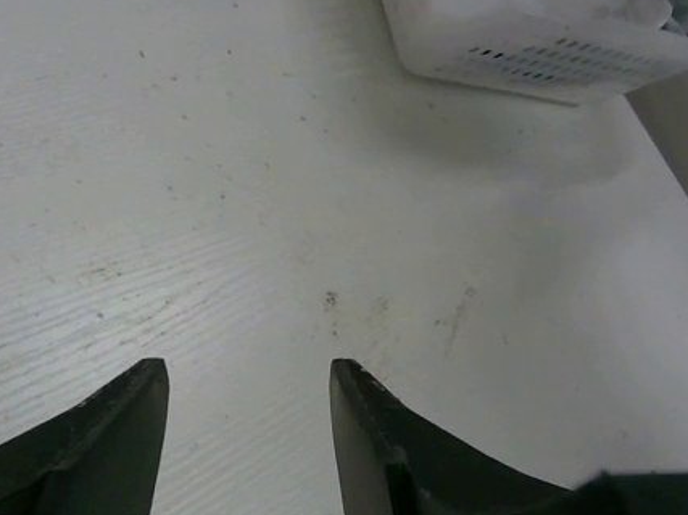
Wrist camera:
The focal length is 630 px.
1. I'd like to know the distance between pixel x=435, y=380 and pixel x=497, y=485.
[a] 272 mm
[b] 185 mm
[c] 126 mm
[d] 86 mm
a
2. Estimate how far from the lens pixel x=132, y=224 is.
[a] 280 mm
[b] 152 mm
a
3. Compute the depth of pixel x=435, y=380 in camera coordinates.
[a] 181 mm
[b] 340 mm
b
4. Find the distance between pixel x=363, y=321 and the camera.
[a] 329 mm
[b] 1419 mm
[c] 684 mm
a
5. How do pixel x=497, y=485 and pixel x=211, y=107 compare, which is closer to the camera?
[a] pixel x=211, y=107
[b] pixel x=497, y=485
b
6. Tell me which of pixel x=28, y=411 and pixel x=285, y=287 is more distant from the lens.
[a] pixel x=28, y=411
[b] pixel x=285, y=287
b
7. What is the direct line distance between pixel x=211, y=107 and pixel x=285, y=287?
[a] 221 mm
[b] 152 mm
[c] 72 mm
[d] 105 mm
d
